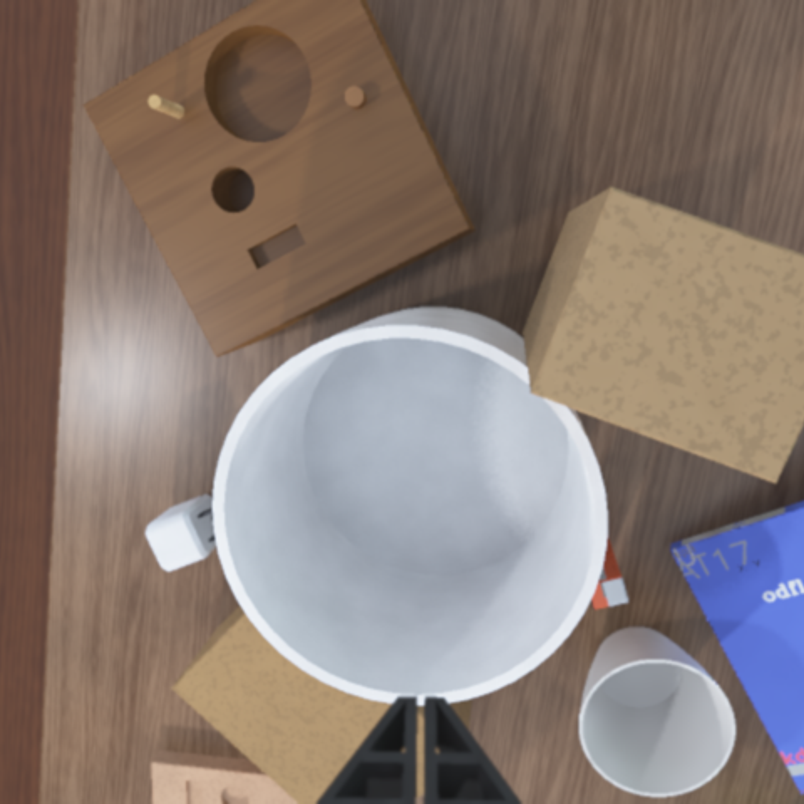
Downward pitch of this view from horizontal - 77 deg
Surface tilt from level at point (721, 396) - 0 deg
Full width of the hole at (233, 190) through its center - 0.7 inches
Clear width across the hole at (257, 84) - 1.7 inches
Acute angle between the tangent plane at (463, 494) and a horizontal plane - 0 deg
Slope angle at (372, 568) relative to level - 87 deg
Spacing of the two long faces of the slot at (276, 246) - 0.4 inches
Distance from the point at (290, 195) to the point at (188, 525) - 6.3 inches
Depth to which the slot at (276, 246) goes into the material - 0.2 inches
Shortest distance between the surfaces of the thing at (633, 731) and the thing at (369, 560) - 1.8 inches
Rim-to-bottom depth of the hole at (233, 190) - 0.8 inches
